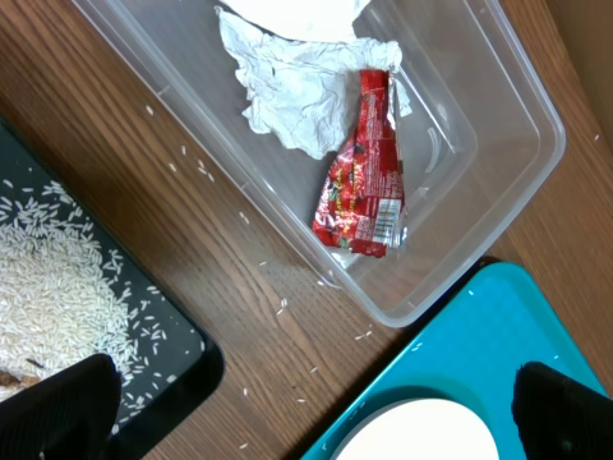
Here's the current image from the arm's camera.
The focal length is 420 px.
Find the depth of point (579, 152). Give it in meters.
approximately 0.421m
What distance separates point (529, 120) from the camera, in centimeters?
approximately 28.0cm
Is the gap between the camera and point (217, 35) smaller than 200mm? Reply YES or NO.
NO
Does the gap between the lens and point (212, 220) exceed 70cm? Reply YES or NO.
NO
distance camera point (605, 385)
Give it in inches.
approximately 18.1in
